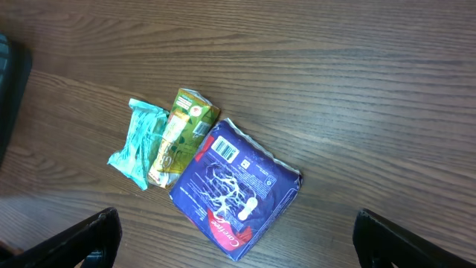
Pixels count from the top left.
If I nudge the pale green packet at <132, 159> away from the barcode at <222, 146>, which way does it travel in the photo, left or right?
left
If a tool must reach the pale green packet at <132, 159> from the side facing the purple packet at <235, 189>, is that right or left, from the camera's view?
right
